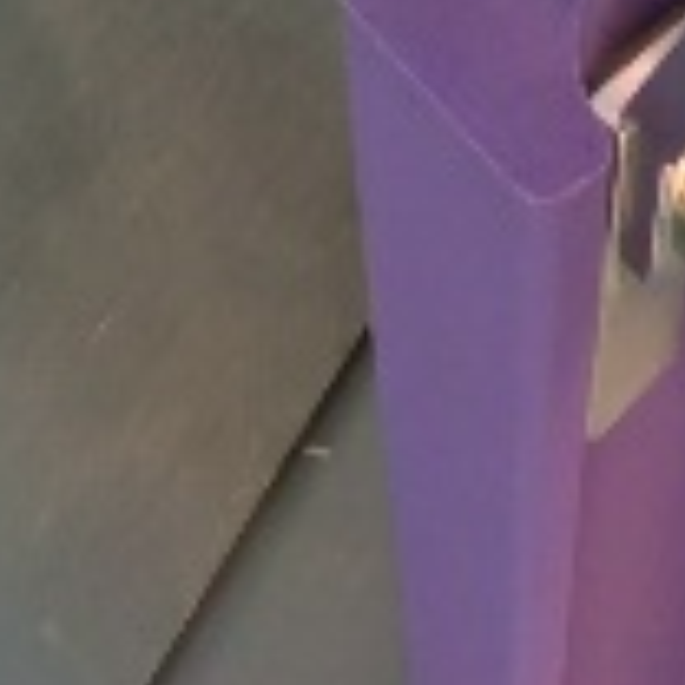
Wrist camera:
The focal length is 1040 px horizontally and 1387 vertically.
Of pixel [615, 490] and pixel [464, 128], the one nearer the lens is pixel [464, 128].
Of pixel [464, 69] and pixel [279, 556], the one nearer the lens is pixel [464, 69].
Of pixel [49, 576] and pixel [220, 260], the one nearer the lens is pixel [49, 576].
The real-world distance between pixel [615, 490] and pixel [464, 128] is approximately 8 cm.
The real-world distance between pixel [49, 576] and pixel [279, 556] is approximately 6 cm.
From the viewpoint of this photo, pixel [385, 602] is 26 cm away.
